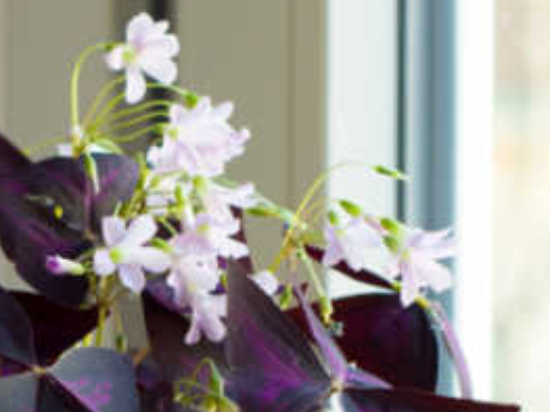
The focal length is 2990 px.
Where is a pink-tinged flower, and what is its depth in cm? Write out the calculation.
Location: (197, 139)
Endpoints: (149, 162), (247, 130)
Apparent size = √((247 − 149)² + (162 − 130)²) = 103 px
Actual size ≈ 3.0 cm
Distance from the camera = focal length × actual size ÷ apparent size = 2990 × 3.0 ÷ 103 = 87.1 cm
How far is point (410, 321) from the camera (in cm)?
91.8
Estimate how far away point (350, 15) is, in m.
1.12
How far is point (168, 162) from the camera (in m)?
0.86
